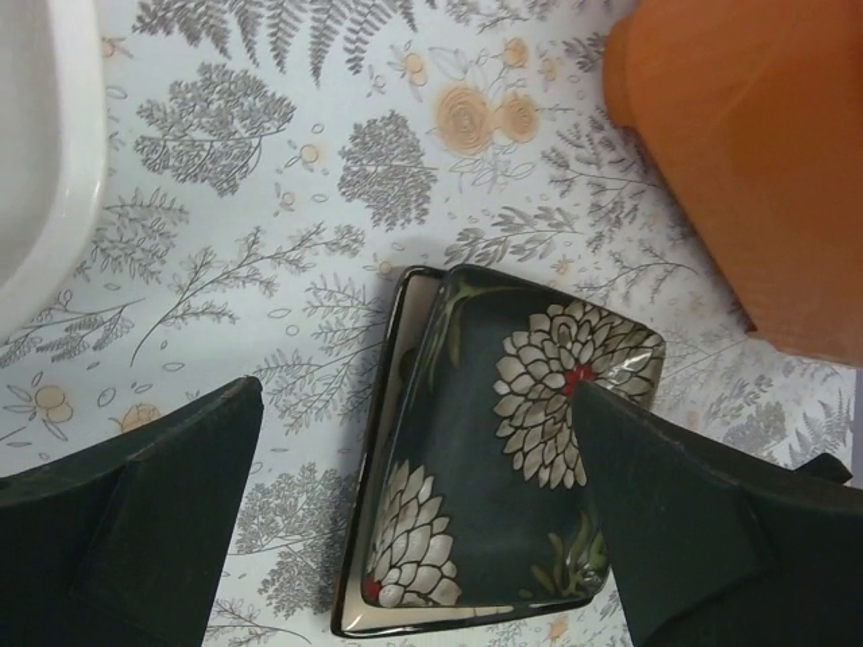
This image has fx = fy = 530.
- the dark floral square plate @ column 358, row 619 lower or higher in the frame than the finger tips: Lower.
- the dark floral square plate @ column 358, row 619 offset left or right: Left 3.3cm.
